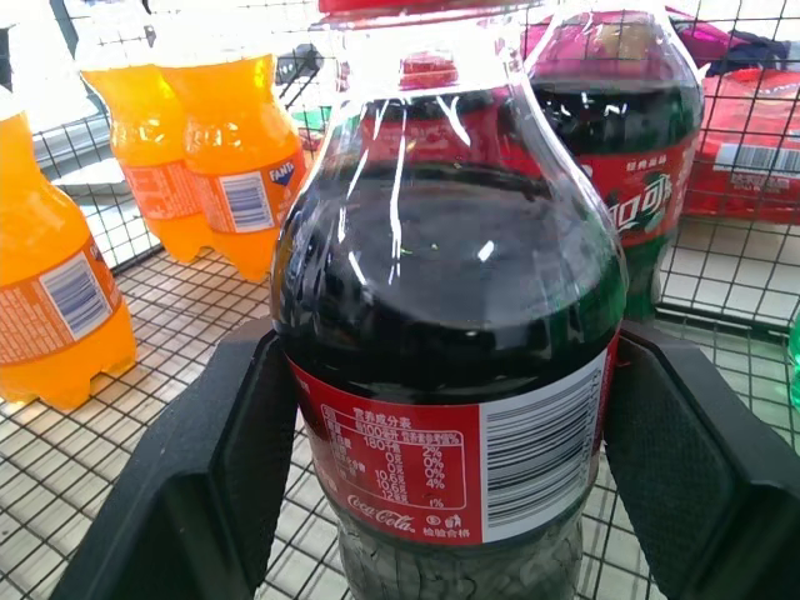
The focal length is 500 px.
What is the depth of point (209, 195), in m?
0.263
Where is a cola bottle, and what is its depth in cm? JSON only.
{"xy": [406, 406], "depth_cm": 6.4}
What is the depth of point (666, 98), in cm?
14.2
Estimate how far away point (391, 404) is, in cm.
6.5
